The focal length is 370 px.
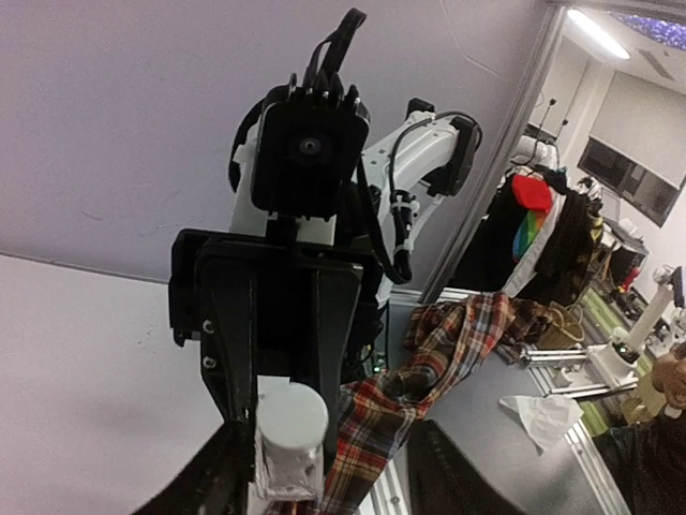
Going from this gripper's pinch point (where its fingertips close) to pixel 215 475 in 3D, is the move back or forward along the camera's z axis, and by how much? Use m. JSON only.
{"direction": "back", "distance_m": 0.028}

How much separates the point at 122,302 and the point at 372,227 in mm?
525

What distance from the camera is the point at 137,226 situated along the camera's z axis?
0.63 meters

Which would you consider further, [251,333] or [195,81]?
[195,81]

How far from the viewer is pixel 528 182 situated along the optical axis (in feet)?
4.12

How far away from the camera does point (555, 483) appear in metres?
0.49

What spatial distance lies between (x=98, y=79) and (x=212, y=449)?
62.8 cm

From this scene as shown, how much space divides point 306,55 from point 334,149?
484 mm

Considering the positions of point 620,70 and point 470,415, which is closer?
point 470,415

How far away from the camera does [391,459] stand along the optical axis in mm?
484

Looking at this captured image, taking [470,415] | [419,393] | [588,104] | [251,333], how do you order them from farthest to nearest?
[588,104], [470,415], [419,393], [251,333]

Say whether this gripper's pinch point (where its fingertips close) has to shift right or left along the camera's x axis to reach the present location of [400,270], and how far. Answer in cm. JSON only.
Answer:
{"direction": "right", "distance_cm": 9.3}

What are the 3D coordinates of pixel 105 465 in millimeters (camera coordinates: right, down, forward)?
(-297, 279, 354)

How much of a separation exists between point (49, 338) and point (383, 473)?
22.49 inches

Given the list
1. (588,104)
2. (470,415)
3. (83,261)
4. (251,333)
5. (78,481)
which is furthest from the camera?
(588,104)

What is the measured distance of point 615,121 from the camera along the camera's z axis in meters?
3.48

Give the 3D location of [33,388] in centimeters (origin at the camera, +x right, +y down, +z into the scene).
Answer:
(-44.6, 20.5, 38.8)

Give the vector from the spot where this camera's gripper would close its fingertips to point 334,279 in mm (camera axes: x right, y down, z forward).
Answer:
(0, -40, 61)

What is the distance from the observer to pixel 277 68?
52.5cm

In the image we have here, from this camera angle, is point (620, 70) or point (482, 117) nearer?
point (482, 117)

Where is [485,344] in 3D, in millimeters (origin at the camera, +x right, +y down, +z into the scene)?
(299, 186, 665)

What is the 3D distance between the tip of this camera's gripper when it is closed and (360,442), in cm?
43.2

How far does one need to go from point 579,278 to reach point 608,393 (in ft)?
2.65

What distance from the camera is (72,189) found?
55.8 centimetres

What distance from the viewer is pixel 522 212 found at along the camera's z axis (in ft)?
4.43

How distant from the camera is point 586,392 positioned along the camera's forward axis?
0.69 metres

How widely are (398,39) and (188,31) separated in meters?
0.34
